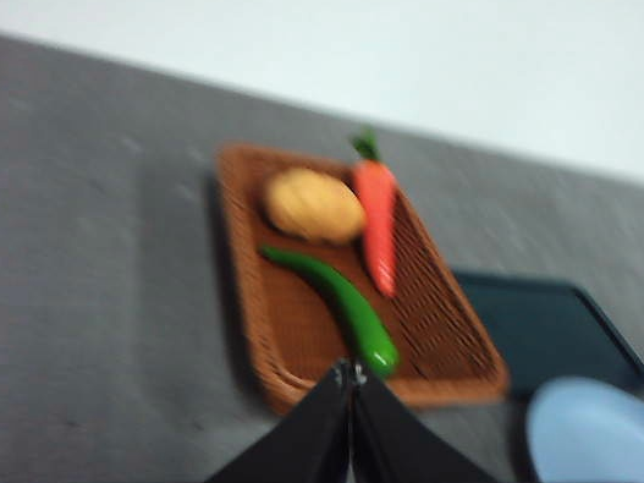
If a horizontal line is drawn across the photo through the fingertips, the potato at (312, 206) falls above it.
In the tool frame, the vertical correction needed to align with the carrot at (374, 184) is 0.041 metres down.
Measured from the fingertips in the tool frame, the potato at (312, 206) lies 0.034 metres to the left, 0.051 metres down and 0.370 metres forward.
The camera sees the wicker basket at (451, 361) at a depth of 0.443 metres.
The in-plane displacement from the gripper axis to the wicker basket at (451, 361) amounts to 0.081 metres to the right and 0.154 metres down.
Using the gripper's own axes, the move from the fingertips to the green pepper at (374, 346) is 0.018 metres to the right, 0.128 metres down and 0.251 metres forward.
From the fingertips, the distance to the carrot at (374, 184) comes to 0.423 metres.
